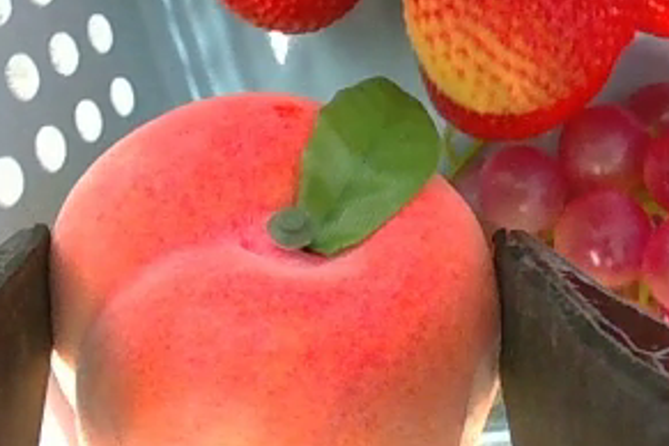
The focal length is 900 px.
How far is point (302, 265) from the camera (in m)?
0.12
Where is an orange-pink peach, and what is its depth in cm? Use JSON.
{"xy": [267, 345], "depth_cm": 11.7}
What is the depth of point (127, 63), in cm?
20.4
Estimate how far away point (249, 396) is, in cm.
11.5
